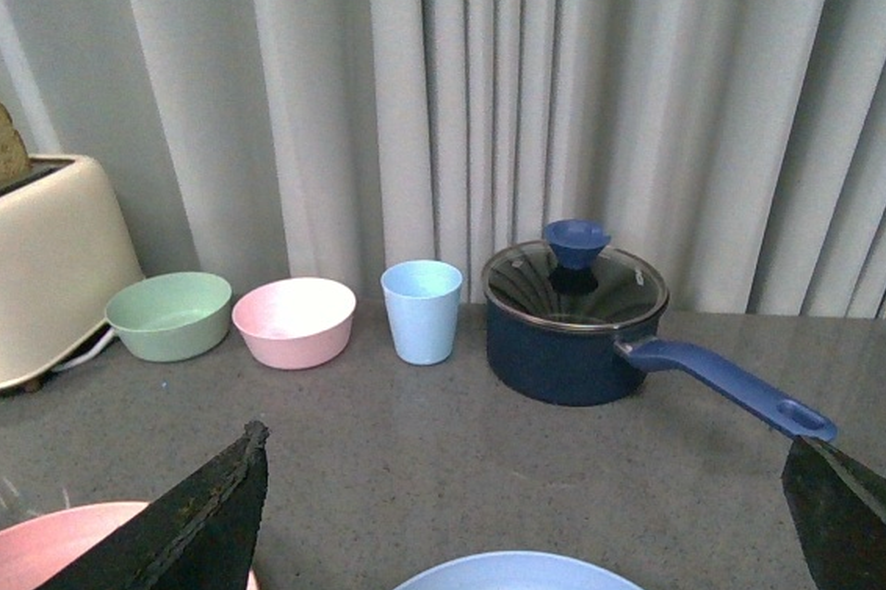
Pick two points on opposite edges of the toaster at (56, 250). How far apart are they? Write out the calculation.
Actual size ≈ 20.7 cm
Edges: (56, 157), (56, 363)
Size in the image = 363 - 157 = 206 px
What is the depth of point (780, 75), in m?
0.557
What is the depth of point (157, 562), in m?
0.070
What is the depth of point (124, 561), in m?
0.069
